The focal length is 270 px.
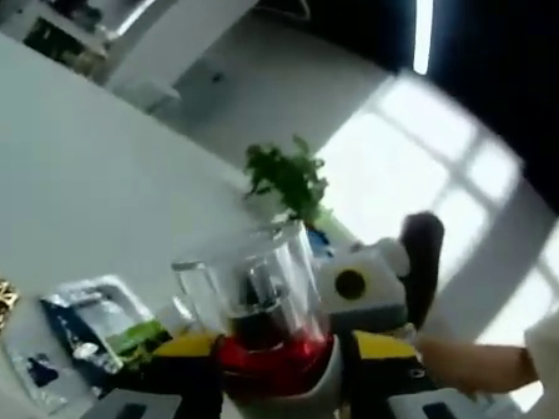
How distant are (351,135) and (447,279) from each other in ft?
5.566

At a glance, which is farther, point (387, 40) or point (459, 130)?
point (387, 40)

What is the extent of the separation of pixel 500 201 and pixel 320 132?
2.017 metres

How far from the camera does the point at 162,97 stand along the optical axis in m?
1.162

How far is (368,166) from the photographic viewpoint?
2.445 meters

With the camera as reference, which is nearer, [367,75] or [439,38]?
[439,38]

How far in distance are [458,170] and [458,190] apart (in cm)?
20.2

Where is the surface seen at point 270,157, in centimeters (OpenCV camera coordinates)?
(-3.6, -19.8, 100.9)

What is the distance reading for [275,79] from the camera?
9.465ft

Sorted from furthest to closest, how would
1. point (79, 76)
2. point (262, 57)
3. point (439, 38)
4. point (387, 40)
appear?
point (262, 57)
point (387, 40)
point (439, 38)
point (79, 76)

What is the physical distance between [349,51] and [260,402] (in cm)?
334.9

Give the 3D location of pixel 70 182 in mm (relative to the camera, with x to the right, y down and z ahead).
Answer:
(-298, -40, 293)

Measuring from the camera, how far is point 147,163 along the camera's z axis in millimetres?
586

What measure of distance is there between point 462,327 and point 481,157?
1.681 meters

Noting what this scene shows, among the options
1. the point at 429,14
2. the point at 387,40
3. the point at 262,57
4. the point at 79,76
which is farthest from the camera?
the point at 262,57

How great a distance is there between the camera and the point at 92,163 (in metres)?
0.379

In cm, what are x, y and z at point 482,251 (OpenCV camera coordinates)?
(192.2, 38.8, 196.9)

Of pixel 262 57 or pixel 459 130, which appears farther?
pixel 262 57

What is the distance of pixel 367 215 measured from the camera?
2.387m

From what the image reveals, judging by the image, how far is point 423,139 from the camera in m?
2.307

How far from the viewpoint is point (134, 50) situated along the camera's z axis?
6.537 feet

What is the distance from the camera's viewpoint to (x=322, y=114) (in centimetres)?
265.7

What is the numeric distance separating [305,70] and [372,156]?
1.308 m
